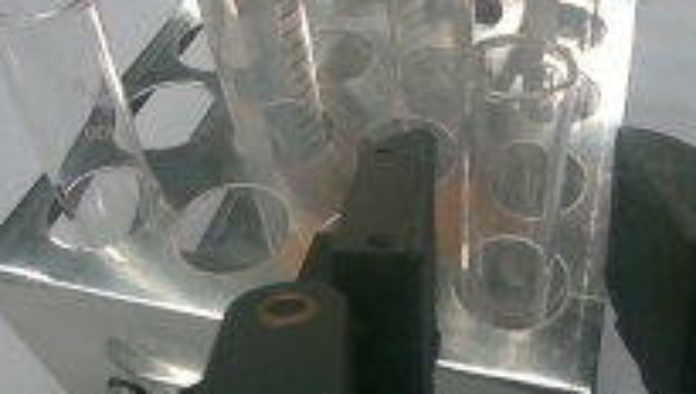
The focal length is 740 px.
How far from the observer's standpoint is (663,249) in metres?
0.08

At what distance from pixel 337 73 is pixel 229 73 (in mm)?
34

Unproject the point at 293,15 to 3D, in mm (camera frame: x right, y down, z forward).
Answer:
(-8, -28, 119)

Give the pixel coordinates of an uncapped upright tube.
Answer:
[521,157]

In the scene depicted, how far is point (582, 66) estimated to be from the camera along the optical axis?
0.15 m

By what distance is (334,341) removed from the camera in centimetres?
6.8

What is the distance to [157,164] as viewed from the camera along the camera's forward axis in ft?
0.46

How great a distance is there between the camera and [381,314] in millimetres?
77

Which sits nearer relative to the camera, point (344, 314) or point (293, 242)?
point (344, 314)

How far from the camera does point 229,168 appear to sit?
138mm

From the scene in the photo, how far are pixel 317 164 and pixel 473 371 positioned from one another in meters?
0.05

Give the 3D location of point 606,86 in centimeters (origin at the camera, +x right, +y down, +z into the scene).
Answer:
(5.3, -2.3, 14.6)

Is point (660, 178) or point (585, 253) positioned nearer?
point (660, 178)

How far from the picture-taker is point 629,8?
0.532 ft

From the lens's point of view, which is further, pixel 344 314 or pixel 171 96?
pixel 171 96

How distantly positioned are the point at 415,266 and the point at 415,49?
0.218ft

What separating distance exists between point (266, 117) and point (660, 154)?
6.7 cm

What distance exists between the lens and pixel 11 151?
254 mm
